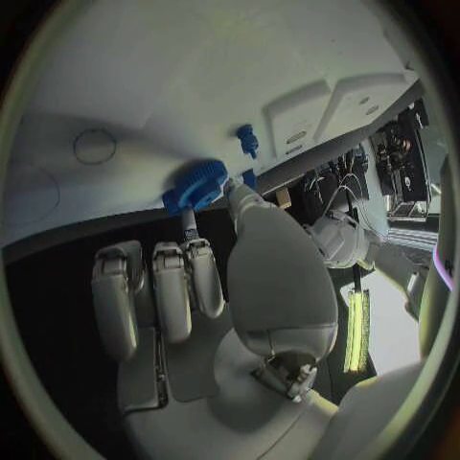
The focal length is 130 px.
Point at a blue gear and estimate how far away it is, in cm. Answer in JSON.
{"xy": [200, 186], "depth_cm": 12.8}
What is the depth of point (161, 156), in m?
0.084
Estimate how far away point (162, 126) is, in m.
0.061
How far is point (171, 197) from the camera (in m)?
0.143
